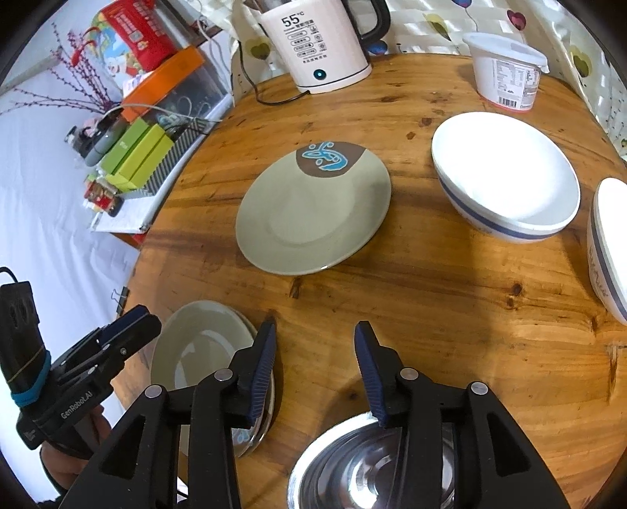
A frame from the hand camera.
Looking at point <367, 75> and point <218, 142>, the camera sits closer to point <367, 75>.
The distance between the lens and point <204, 305> is 0.200 meters.
When point <352, 382> and point <431, 177> are compared by distance to the camera, the closer is point <352, 382>.
The depth of point <310, 207> is 0.218 meters.
In the real scene, point <352, 382> and point <431, 177> are separated by 0.183 meters, point to point.
The actual distance between point <367, 75> and point <488, 299> is close to 0.394 meters.
Measured from the camera, point <488, 299> is 0.134 meters away.
